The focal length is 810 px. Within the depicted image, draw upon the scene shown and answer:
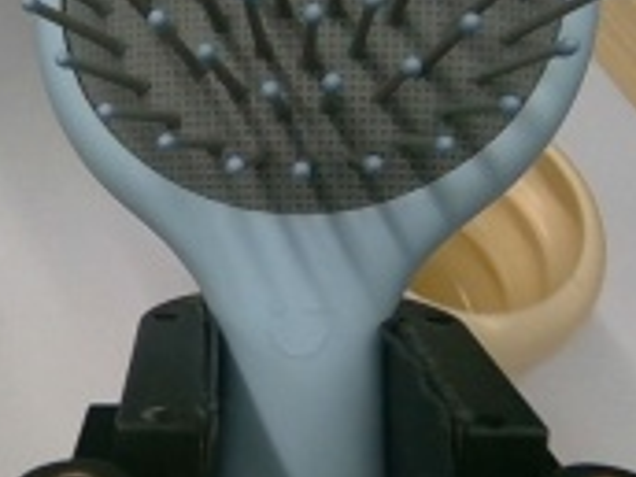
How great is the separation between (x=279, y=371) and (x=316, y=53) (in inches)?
1.42

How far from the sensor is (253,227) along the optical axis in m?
0.092

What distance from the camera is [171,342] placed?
86 millimetres

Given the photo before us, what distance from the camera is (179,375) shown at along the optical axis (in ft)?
0.255

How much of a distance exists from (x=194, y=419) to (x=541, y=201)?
9.27 inches

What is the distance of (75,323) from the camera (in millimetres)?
316

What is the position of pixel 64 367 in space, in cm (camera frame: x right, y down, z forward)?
(-10.0, 5.1, 30.6)

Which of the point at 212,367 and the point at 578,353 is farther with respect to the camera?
the point at 578,353

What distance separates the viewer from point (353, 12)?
0.309ft

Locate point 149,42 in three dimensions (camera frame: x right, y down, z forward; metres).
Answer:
(-0.020, -0.022, 0.092)

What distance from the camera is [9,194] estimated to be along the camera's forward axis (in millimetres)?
340

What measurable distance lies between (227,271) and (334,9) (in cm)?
3.2

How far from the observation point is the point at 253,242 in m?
0.092

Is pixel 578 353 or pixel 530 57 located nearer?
pixel 530 57

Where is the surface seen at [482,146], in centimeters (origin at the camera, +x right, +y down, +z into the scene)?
(1.8, -1.0, 9.5)

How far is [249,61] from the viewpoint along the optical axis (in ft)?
0.305

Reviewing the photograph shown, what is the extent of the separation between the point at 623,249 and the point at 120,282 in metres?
0.229

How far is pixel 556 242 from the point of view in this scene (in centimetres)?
27.6

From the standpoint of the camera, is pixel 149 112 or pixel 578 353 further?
pixel 578 353
